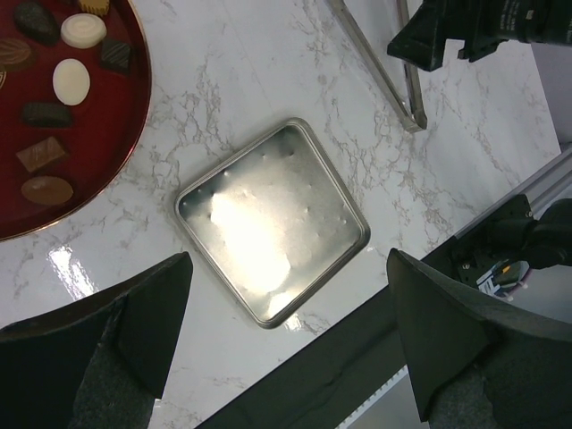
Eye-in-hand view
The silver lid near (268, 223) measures 189 millimeters across.
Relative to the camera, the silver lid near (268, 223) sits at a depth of 403 millimeters.
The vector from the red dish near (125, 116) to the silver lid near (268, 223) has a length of 183 millimeters.
